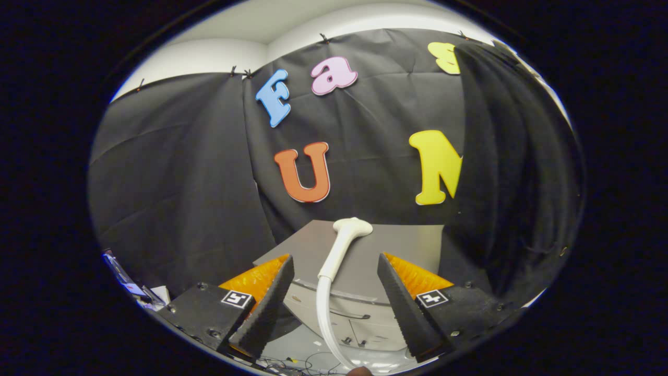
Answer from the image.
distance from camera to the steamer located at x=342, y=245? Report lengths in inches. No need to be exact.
14 in, roughly.

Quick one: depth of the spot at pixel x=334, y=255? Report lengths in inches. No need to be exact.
I'd say 13 in.

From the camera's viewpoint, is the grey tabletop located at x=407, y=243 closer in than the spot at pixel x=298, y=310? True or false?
false

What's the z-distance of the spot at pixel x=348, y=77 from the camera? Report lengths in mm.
I'd say 535 mm.

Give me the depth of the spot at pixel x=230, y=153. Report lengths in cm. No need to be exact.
About 71 cm.

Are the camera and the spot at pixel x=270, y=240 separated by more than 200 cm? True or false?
false

